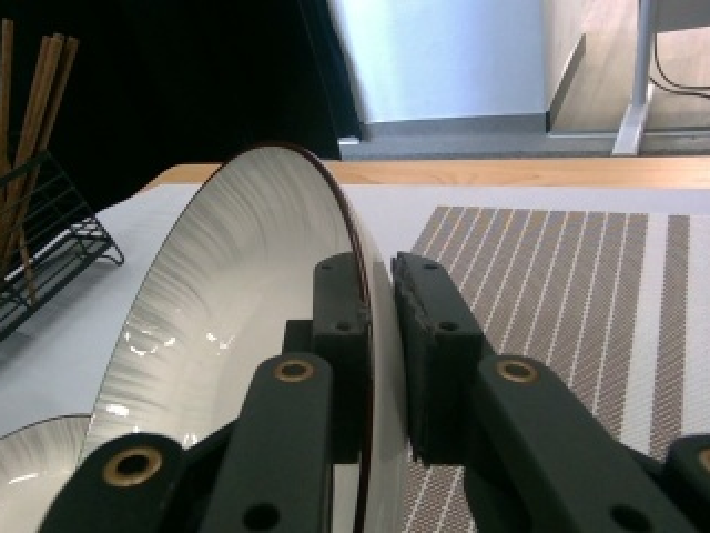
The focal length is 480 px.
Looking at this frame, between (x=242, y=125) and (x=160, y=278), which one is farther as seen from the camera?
(x=242, y=125)

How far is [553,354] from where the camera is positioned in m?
0.267

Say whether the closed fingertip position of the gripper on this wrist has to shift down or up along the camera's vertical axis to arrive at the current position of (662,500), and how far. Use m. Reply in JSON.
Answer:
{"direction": "down", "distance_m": 0.017}

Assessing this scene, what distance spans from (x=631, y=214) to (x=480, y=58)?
1.524 meters

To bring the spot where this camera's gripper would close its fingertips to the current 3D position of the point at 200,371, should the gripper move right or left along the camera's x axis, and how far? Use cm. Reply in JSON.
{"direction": "left", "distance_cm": 6.9}

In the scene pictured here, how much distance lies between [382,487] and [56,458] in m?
0.276

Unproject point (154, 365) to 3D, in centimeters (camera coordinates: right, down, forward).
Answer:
(-8.6, 4.2, 20.1)

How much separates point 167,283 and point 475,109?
1.791m

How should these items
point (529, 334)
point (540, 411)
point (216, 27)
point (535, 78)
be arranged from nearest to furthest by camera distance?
point (540, 411) < point (529, 334) < point (216, 27) < point (535, 78)

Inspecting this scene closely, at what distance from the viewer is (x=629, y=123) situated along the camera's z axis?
1586mm

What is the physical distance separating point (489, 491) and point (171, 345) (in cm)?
16.8

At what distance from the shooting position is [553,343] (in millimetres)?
273

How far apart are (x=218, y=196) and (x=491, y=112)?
1.775m

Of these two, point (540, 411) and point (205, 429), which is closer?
point (540, 411)

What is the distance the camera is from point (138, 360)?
0.201m

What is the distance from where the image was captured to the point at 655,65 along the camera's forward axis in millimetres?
1927

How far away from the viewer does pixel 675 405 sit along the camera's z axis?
0.229 metres

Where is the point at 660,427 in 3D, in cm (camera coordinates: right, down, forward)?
(13.7, 7.3, 22.3)

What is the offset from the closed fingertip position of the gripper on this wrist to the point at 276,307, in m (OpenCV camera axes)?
(-0.036, 0.010, 0.081)

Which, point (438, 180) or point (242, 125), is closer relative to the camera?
point (438, 180)

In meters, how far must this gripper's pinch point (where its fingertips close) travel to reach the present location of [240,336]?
0.103

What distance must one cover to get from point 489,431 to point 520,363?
0.041 ft

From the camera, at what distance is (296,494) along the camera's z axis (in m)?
0.050

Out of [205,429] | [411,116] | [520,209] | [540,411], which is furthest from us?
[411,116]

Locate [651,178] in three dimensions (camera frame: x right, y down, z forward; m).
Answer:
(0.230, -0.068, 0.384)

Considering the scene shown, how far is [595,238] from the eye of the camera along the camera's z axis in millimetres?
329

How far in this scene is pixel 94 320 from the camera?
41.3 centimetres
